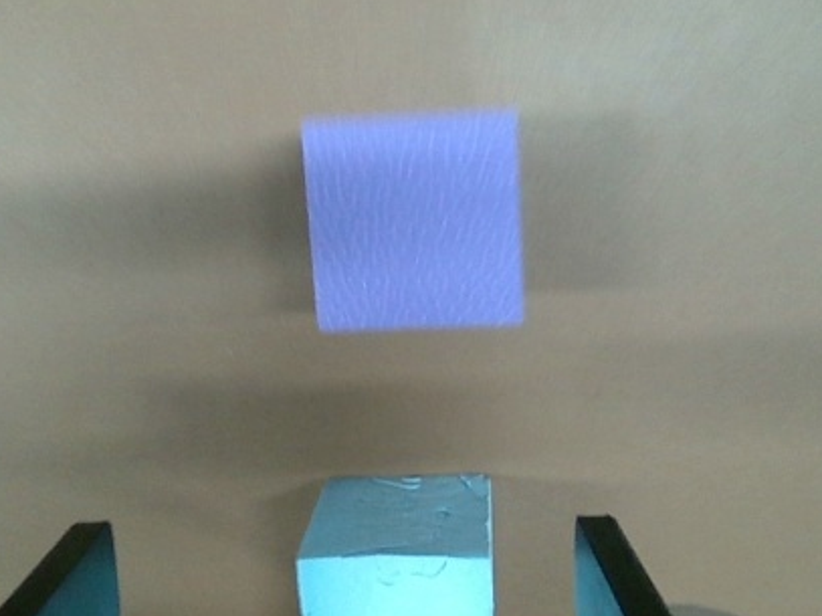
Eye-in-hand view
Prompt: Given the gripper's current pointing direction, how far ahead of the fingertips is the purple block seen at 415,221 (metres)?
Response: Around 0.063 metres to go.

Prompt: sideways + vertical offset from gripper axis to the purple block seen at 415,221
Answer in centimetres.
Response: Go 1.6 centimetres to the right and 6.2 centimetres up.

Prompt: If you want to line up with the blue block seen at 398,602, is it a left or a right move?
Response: Right!

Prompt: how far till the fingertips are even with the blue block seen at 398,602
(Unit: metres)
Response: Still 0.062 metres.

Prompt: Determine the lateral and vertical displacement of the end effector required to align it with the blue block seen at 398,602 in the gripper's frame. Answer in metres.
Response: To center the blue block seen at 398,602 on the tool axis, the gripper moves 0.011 metres to the right and 0.052 metres down.

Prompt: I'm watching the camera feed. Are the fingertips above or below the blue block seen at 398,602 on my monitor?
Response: In the image, the fingertips are above the blue block seen at 398,602.

